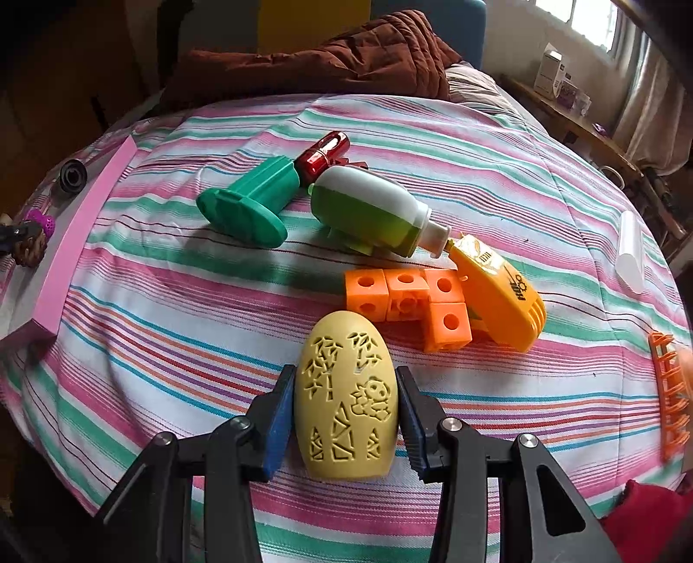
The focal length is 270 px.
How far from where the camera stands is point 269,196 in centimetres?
15.2

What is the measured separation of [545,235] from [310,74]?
369 mm

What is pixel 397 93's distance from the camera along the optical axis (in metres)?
0.31

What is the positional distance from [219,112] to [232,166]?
18.8cm

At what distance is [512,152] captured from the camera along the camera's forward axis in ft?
0.83

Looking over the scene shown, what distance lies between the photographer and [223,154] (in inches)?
8.65

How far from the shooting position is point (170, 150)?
23.0 centimetres

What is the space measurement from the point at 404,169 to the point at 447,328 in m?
0.16

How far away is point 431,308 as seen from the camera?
0.12 metres

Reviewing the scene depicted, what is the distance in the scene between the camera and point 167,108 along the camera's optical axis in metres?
0.31

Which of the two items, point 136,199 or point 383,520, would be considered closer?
point 383,520

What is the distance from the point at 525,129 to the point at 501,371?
0.42 meters

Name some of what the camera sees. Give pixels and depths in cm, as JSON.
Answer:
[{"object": "orange blocks", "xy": [411, 298], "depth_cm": 12.5}, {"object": "striped bedcover", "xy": [151, 338], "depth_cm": 12.7}, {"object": "yellow egg-shaped shell", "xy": [347, 396], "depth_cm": 9.5}]

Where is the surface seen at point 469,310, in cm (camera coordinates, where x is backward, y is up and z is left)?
(-13.9, -0.4, -7.0)

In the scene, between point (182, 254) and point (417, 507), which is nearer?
point (417, 507)

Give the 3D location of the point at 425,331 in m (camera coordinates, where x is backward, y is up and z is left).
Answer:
(-0.127, -0.014, -0.040)

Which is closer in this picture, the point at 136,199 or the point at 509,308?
the point at 509,308

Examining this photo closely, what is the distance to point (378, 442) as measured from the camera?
8.9cm
